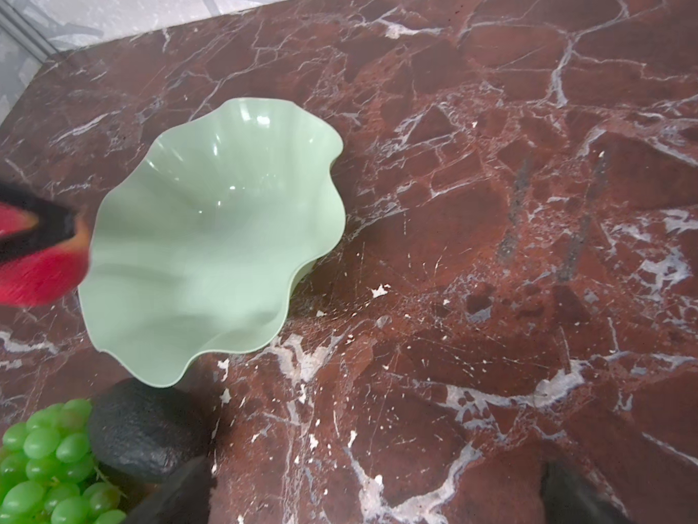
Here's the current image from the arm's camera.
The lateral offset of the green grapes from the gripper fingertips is 22.0 cm to the left.
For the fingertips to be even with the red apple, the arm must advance 9.7 cm.
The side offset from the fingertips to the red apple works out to 17.3 cm to the left.
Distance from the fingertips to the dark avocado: 19.5 cm.
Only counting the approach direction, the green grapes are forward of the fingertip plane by 8.6 cm.
